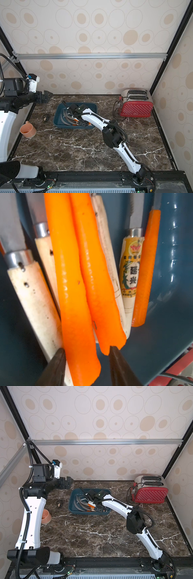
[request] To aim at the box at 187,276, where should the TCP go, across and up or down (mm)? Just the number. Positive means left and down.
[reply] [-148, -30]
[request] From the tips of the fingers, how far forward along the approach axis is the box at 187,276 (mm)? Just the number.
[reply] 96
